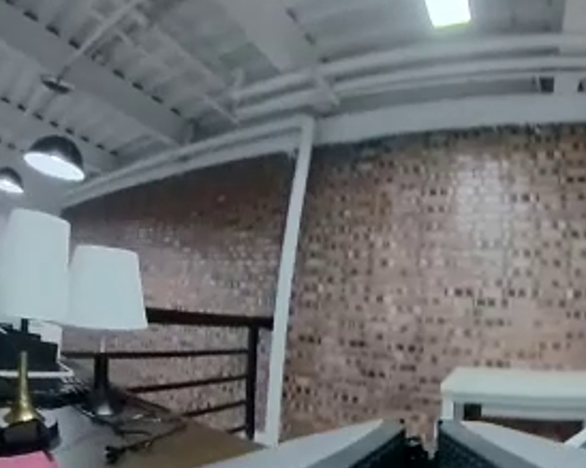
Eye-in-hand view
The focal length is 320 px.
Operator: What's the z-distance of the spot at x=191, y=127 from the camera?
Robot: ~3.97 m
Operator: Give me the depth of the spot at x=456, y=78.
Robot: ~1.95 m
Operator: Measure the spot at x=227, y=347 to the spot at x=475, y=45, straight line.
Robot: ~2.84 m
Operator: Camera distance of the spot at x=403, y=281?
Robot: ~2.01 m
